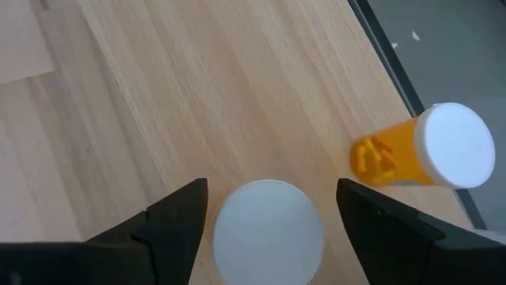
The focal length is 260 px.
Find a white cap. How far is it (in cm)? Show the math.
Location: (454, 142)
Opposite edges: (454, 103), (454, 188)
Size in pixels = 188 - 103 = 85 px
True size ≈ 4.3 cm
Depth = focal length · true size / size in pixels = 260 · 4.3 / 85 = 13.2 cm
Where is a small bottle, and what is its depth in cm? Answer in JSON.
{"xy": [435, 150], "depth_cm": 12.1}
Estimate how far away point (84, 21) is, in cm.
20.7
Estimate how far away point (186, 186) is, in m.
0.095
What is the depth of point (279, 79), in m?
0.184
